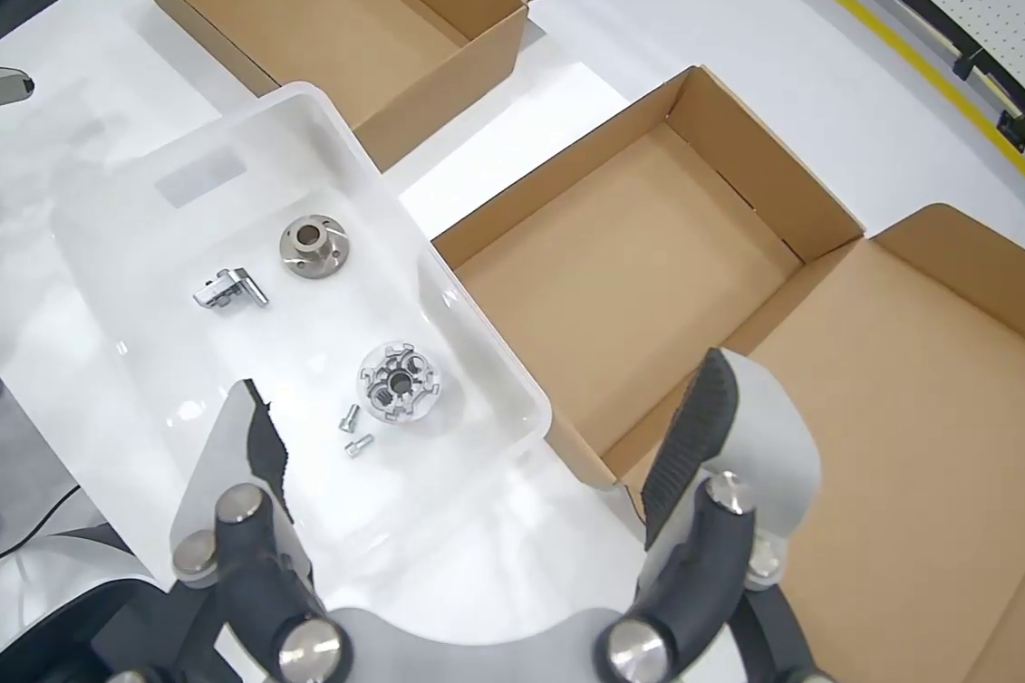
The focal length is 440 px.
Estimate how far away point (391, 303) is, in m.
0.36
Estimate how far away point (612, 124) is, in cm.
36.9
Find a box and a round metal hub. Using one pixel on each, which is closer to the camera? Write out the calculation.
Box: at (928, 351), depth ≈ 31.1 cm
Round metal hub: at (315, 245), depth ≈ 34.8 cm
Comparison: 31.1 < 34.8
Closer to the camera: box
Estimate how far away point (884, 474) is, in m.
0.28
